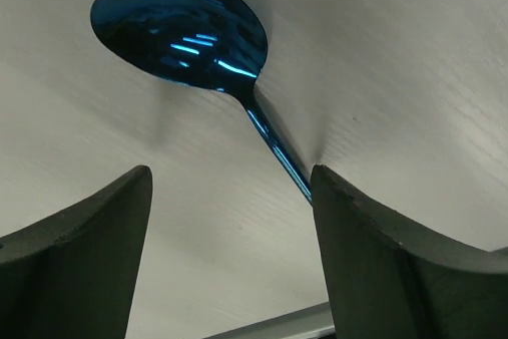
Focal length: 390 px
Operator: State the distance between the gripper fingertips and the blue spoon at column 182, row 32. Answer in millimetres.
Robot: about 62 millimeters
